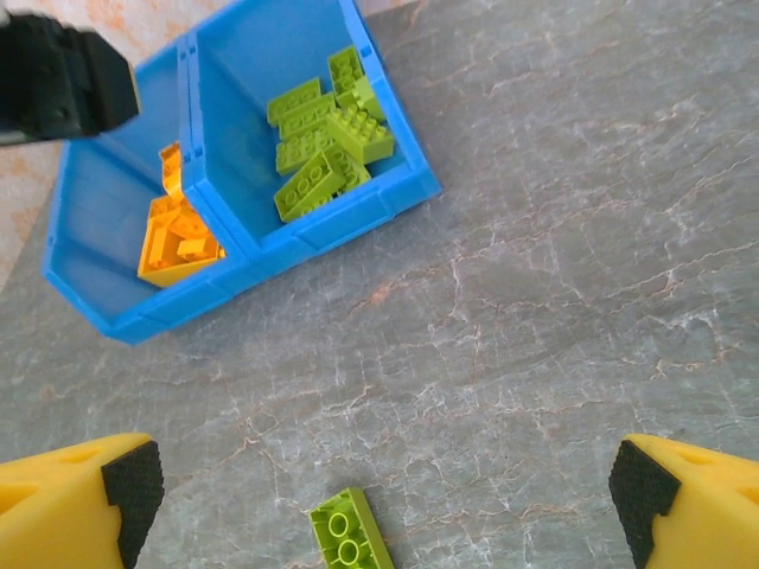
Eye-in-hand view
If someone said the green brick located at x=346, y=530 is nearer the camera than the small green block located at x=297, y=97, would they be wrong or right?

Right

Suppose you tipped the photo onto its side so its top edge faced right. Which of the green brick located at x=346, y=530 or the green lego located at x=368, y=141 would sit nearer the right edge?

The green lego

